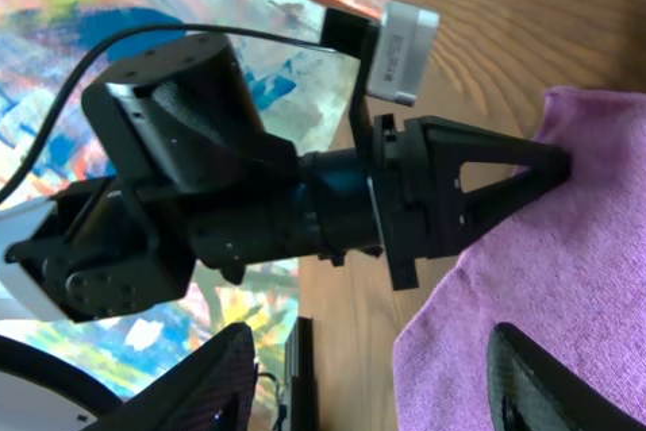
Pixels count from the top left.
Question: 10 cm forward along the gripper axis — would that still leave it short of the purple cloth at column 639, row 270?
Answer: No.

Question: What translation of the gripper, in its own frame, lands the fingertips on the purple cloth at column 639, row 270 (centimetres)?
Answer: Right 11.1 cm / down 3.1 cm / forward 7.8 cm.

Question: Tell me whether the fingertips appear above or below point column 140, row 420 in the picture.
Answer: Above.

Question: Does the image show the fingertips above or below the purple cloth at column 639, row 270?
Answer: Below.

